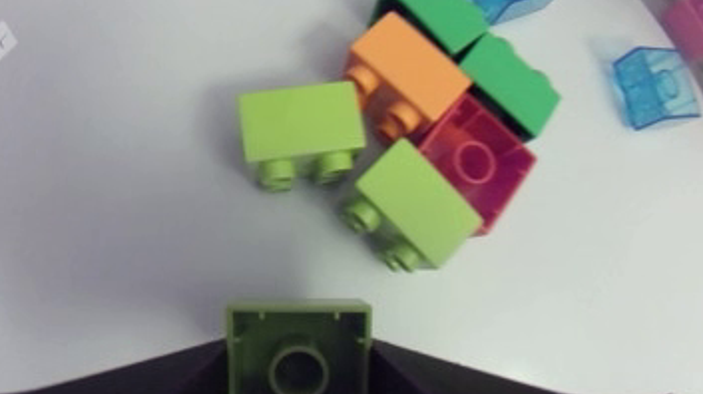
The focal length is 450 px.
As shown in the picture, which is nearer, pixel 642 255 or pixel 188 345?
pixel 188 345

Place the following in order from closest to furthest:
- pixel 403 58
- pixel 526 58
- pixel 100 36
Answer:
1. pixel 403 58
2. pixel 100 36
3. pixel 526 58

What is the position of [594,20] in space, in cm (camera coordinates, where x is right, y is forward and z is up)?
(11.4, 17.8, 8.3)

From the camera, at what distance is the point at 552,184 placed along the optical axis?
0.524 feet

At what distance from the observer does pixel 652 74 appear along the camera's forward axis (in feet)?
0.499

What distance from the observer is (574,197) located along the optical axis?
0.526ft

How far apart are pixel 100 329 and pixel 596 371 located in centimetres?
18.4

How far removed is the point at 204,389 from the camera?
7.5 centimetres

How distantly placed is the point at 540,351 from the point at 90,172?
17.2 cm

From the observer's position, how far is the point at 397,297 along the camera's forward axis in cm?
14.5

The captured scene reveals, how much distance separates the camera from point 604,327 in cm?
15.4

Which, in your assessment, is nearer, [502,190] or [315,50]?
[502,190]

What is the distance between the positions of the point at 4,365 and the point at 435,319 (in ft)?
0.511

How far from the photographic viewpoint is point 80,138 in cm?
13.8

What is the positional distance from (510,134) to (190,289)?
11.2 cm

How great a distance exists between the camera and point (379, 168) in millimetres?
118

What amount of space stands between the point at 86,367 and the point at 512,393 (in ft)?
0.436

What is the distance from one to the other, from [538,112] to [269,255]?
0.312 ft

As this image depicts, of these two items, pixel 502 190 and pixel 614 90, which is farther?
pixel 614 90

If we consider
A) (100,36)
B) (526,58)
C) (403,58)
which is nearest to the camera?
(403,58)

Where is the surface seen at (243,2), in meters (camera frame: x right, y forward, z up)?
(-0.038, 0.154, 0.073)

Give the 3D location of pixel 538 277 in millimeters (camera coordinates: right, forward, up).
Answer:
(68, 153, -28)

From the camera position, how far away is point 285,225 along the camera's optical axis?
14.3cm
